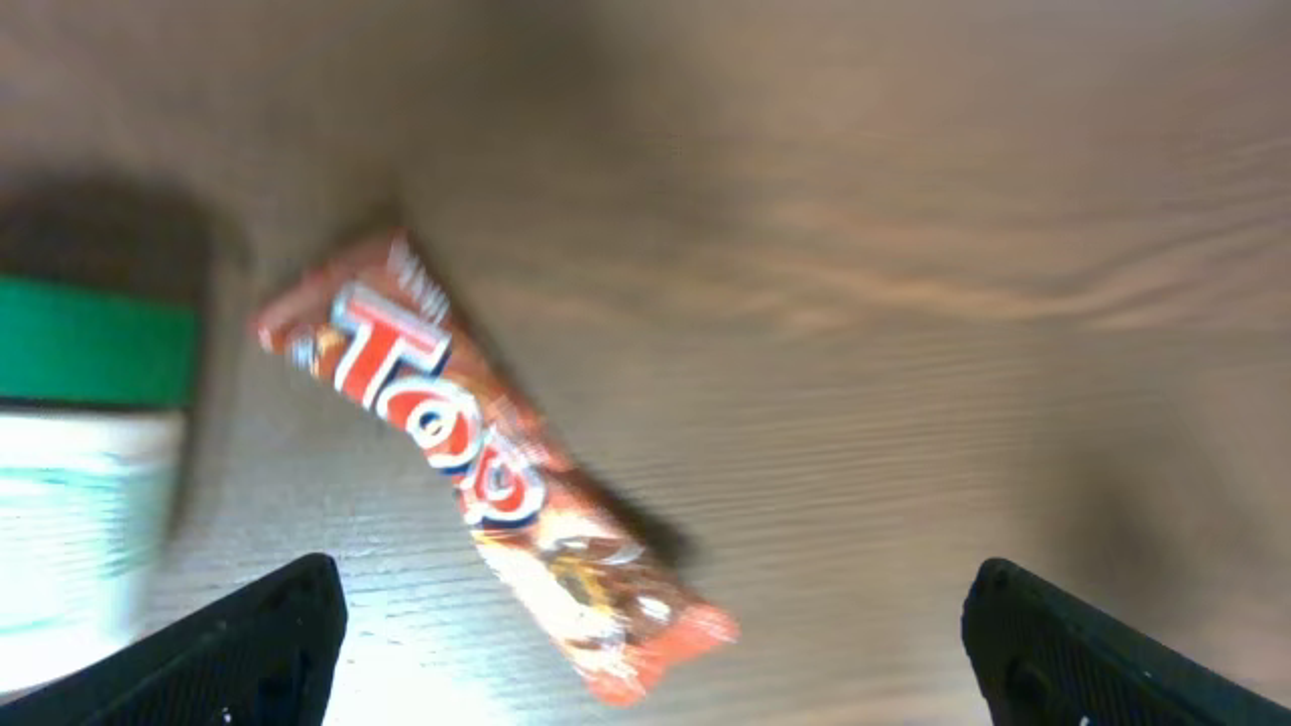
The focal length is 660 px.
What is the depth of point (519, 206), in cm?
23.2
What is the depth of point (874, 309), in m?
0.291
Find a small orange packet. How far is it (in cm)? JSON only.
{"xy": [366, 325], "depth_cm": 19.4}
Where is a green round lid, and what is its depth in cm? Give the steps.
Pixel: (101, 345)
Opposite edges: (92, 402), (100, 293)
Span in pixels = √((100 - 92)² + (402 - 293)²) = 109 px
Actual span ≈ 2.4 cm
Distance = focal length · actual span / span in pixels = 660 · 2.4 / 109 = 14.5 cm
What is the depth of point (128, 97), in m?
0.189
